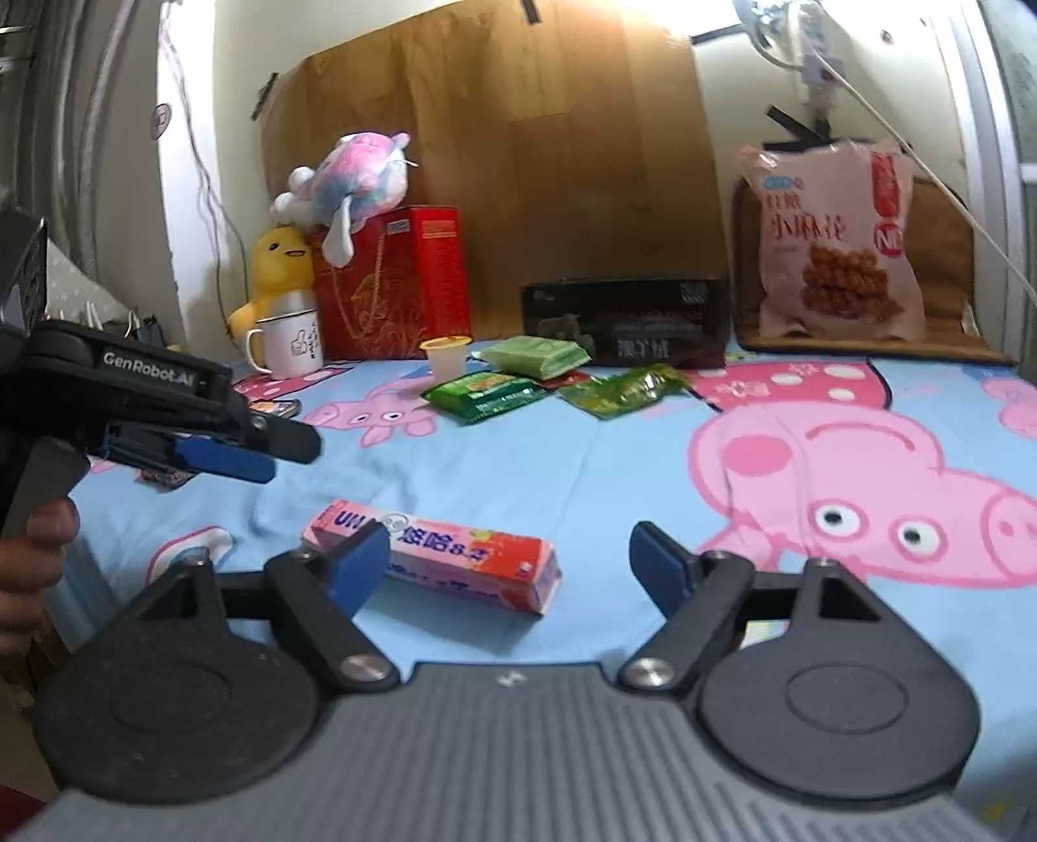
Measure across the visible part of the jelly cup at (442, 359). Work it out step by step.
True size: about 3.8 cm
Edge pixels: (428, 363), (469, 353)
Size in the image = sqrt((469 - 428)^2 + (363 - 353)^2) = 42 px
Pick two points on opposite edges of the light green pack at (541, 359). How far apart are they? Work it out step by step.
True size: about 9.5 cm
Edge pixels: (478, 352), (584, 364)
Size in the image = sqrt((584 - 478)^2 + (364 - 352)^2) = 107 px
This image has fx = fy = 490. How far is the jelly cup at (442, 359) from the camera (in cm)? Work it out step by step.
Distance = focal length * true size / size in the image = 490 * 3.8 / 42 = 44.3 cm
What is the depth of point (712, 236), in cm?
54.8
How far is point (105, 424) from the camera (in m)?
0.144
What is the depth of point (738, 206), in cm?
52.4
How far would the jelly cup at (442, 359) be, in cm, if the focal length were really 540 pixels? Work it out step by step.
Distance = focal length * true size / size in the image = 540 * 3.8 / 42 = 48.9 cm
